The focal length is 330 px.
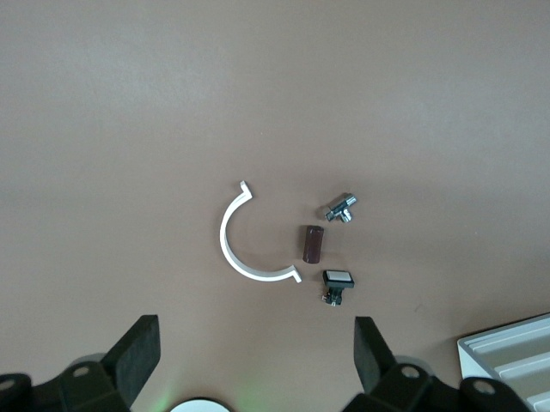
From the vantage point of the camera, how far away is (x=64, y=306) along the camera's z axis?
0.59 m

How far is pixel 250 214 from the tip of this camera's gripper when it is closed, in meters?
0.41

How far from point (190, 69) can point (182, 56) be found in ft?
0.07

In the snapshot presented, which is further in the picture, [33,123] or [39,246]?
[39,246]

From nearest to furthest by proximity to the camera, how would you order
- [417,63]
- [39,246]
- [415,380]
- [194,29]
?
1. [415,380]
2. [194,29]
3. [417,63]
4. [39,246]

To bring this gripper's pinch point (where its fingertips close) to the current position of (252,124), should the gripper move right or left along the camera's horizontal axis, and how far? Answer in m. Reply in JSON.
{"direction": "left", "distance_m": 0.030}

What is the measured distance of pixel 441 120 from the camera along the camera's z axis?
1.795 feet

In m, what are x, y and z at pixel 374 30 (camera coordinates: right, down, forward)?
(0.148, -0.275, 0.506)

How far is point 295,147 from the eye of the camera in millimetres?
543

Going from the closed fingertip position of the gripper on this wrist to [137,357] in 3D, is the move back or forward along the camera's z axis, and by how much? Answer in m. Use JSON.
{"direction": "back", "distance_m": 0.036}

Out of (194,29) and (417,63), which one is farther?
(417,63)

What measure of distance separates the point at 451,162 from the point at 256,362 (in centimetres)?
51.3

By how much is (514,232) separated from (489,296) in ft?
0.44

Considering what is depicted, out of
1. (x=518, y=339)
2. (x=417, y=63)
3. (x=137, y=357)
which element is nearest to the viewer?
(x=137, y=357)

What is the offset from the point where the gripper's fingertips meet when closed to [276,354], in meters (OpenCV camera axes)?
(0.008, 0.219, 0.477)

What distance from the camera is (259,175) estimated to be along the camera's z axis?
0.55 metres

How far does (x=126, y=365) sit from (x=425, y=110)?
56.0cm

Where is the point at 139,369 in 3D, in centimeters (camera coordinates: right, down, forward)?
(-5.5, 6.3, 13.1)

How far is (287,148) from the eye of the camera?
54.3 centimetres

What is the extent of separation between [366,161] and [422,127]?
0.351 feet

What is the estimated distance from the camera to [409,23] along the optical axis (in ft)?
1.66

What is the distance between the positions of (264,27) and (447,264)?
20.36 inches

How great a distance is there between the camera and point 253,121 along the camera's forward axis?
529mm

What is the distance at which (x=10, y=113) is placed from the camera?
0.50m

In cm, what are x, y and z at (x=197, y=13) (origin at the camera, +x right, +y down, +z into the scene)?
(-11.8, -28.8, 48.4)

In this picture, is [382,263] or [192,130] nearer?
[192,130]

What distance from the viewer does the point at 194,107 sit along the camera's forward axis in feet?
1.70
